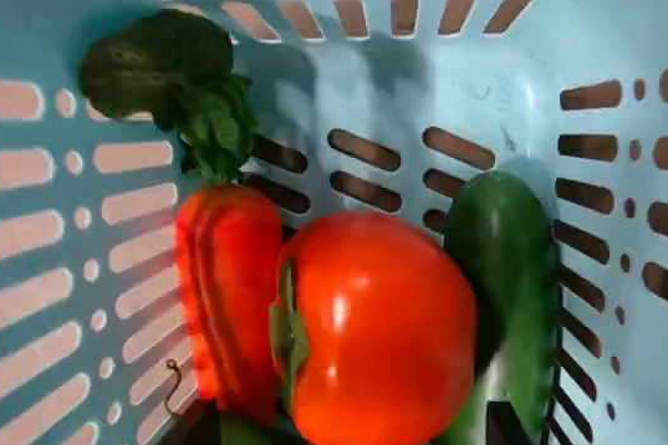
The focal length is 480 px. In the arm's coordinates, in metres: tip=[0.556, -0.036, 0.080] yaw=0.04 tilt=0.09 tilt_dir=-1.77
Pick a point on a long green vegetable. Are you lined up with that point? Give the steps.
Long green vegetable: pixel (503, 311)
Where the gripper would land: (355, 408)
Offset right in the image ≈ 0.054 m
Offset up in the image ≈ 0.021 m
Image right, in the arm's axes = (cos(yaw), sin(yaw)) = (cos(0.04), sin(0.04)) = (0.999, 0.040)
Image up, in the arm's axes = (-sin(yaw), cos(yaw)) = (-0.040, 0.999)
Move = offset right × image right + offset up × image up = 0.054 × (0.999, 0.040) + 0.021 × (-0.040, 0.999) = (0.053, 0.023) m
New position = tip + move = (0.556, -0.036) + (0.053, 0.023) = (0.609, -0.013) m
Length of the move = √(0.053² + 0.023²) = 0.058 m
Lined up (within 0.02 m)? 0.058 ≥ 0.02, so no
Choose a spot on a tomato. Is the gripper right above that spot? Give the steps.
Tomato: pixel (378, 331)
Where the gripper would land: (355, 408)
Offset right in the image ≈ 0.008 m
Offset up in the image ≈ 0.028 m
Image right, in the arm's axes = (cos(yaw), sin(yaw)) = (cos(0.04), sin(0.04)) = (0.999, 0.040)
Image up, in the arm's axes = (-sin(yaw), cos(yaw)) = (-0.040, 0.999)
Move = offset right × image right + offset up × image up = 0.008 × (0.999, 0.040) + 0.028 × (-0.040, 0.999) = (0.007, 0.028) m
New position = tip + move = (0.556, -0.036) + (0.007, 0.028) = (0.563, -0.008) m
Length of the move = √(0.007² + 0.028²) = 0.029 m
Lined up (within 0.02 m)? 0.029 ≥ 0.02, so no
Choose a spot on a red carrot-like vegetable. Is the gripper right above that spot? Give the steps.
Red carrot-like vegetable: pixel (228, 300)
Where the gripper would land: (355, 408)
Offset right in the image ≈ -0.052 m
Offset up in the image ≈ 0.025 m
Image right, in the arm's axes = (cos(yaw), sin(yaw)) = (cos(0.04), sin(0.04)) = (0.999, 0.040)
Image up, in the arm's axes = (-sin(yaw), cos(yaw)) = (-0.040, 0.999)
Move = offset right × image right + offset up × image up = -0.052 × (0.999, 0.040) + 0.025 × (-0.040, 0.999) = (-0.053, 0.023) m
New position = tip + move = (0.556, -0.036) + (-0.053, 0.023) = (0.503, -0.013) m
Length of the move = √((-0.053)² + 0.023²) = 0.058 m
Lined up (within 0.02 m)? 0.058 ≥ 0.02, so no
